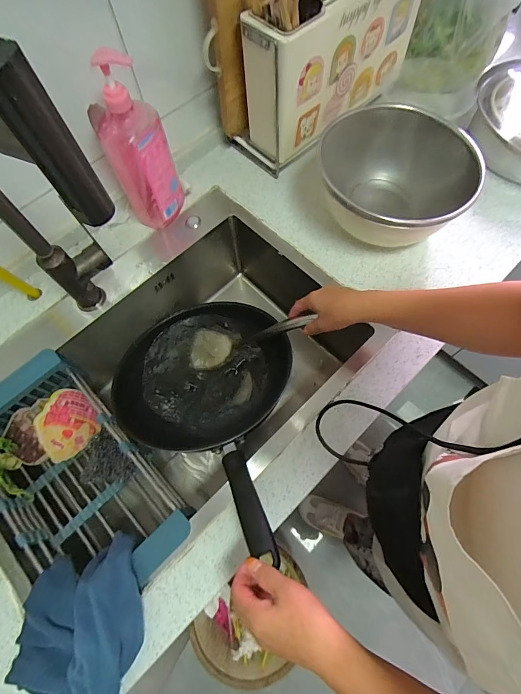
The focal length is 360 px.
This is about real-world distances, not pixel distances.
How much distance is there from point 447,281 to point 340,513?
83.3 centimetres

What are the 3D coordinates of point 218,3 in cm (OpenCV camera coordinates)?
(-5.9, -48.1, 49.7)

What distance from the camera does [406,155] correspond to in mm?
617

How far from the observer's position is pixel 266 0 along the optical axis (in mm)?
507

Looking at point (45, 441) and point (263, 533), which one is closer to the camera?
point (263, 533)

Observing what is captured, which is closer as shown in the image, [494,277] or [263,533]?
[263,533]

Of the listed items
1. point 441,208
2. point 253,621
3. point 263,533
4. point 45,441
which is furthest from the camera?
point 441,208

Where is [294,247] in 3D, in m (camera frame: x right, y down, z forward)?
(0.062, -0.180, 0.646)

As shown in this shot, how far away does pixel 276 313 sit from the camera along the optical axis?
809 mm

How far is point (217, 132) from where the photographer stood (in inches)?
28.08

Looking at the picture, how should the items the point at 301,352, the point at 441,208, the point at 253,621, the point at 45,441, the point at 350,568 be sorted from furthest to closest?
the point at 350,568, the point at 301,352, the point at 441,208, the point at 45,441, the point at 253,621

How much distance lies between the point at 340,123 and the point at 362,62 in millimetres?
151

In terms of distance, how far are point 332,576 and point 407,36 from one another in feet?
4.522

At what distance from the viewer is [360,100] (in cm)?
70.1

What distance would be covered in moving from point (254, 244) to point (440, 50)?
543 millimetres

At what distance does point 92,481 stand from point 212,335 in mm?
346

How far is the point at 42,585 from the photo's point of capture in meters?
0.462

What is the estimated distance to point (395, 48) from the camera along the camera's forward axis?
2.184ft

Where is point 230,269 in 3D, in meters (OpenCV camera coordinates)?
(-0.070, -0.180, 0.829)

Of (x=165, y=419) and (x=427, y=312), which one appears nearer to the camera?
(x=427, y=312)

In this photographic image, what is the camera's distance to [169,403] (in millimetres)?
683

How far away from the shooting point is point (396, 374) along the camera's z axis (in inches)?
21.77

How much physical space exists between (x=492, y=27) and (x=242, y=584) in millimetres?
1023
